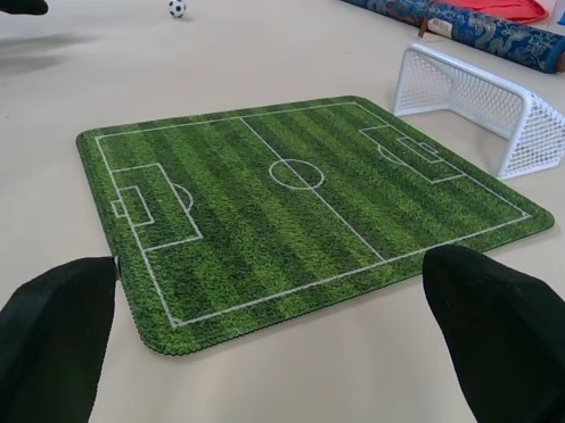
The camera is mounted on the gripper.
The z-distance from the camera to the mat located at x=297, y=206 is 24.3cm.
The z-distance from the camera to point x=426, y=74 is 35.9cm.
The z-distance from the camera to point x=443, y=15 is 57.5cm.
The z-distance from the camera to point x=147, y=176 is 25.3cm.
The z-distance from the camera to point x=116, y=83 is 36.8cm.
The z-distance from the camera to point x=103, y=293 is 9.2cm.
